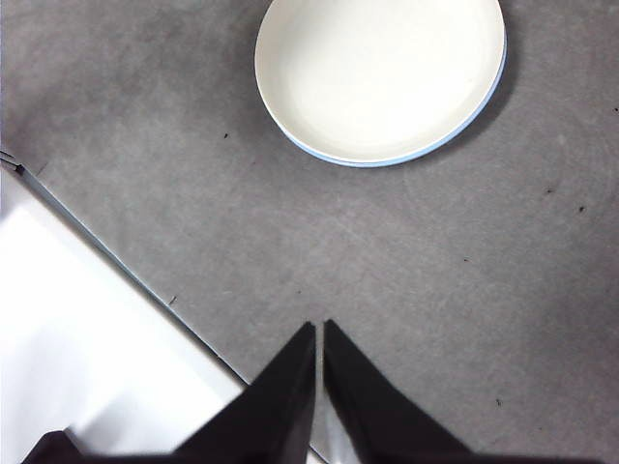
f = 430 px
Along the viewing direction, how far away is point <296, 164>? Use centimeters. 38.2
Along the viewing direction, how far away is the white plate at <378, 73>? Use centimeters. 37.5
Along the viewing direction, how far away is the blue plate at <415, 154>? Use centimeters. 33.6
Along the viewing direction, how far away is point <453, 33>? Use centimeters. 36.3
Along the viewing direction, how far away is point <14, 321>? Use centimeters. 41.4
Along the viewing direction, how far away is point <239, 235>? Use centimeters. 37.7
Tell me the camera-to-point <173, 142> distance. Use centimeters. 42.1
